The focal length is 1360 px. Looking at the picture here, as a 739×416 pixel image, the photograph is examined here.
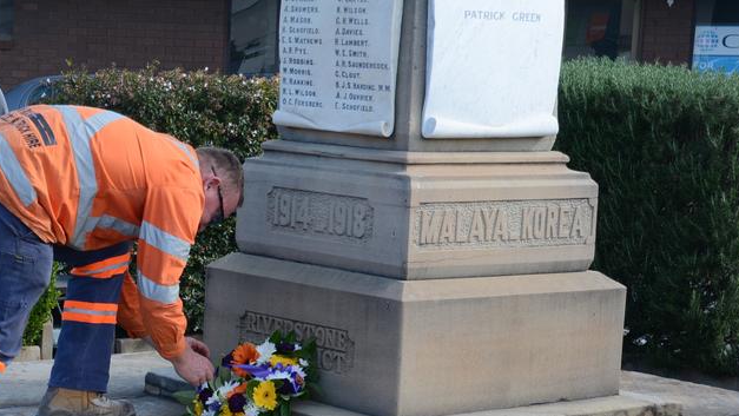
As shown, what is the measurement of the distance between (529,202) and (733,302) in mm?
2242

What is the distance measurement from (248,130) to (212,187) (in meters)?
2.94

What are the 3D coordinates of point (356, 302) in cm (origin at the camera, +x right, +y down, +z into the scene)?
(-5, 35, 507)

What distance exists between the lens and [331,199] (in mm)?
5308

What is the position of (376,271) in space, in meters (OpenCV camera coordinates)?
(0.03, 0.24, 5.15)

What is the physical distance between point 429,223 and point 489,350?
56 cm

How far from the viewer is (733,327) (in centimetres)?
733

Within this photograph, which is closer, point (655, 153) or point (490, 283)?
point (490, 283)

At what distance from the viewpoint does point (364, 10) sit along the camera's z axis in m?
5.27

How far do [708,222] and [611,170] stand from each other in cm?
66

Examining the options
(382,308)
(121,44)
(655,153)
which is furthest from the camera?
(121,44)

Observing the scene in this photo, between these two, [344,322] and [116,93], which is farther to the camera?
[116,93]

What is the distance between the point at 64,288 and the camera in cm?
796

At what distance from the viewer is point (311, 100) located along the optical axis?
5.54 m

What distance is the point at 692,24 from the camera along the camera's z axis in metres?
17.9

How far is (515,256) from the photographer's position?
213 inches

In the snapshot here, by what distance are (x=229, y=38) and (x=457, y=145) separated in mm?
12531

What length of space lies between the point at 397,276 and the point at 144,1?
1268 cm

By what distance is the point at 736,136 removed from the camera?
283 inches

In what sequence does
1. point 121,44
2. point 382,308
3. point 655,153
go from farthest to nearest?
point 121,44 → point 655,153 → point 382,308

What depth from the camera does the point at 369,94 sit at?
17.3 ft

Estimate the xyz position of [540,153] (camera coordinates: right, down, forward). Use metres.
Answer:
(0.71, -0.22, 5.63)

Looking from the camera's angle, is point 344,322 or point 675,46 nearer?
point 344,322
